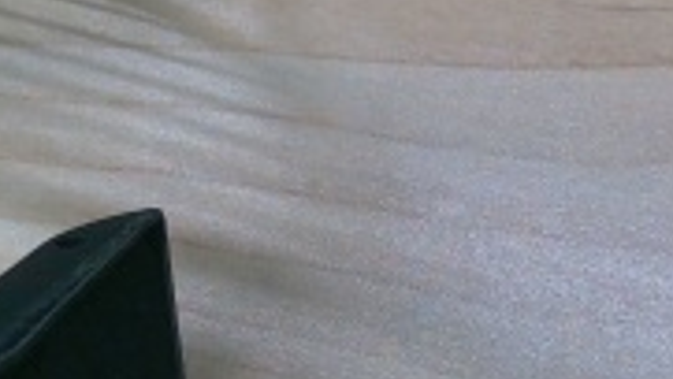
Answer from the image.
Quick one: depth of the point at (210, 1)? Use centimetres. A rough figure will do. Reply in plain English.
The z-distance from the camera to the point at (210, 1) is 13 cm.
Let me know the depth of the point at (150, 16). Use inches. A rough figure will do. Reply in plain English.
The point at (150, 16) lies at roughly 5 in from the camera.
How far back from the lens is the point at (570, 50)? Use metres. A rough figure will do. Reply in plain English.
The point at (570, 50) lies at roughly 0.12 m from the camera.
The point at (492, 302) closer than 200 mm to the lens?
yes
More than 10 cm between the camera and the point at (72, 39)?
yes
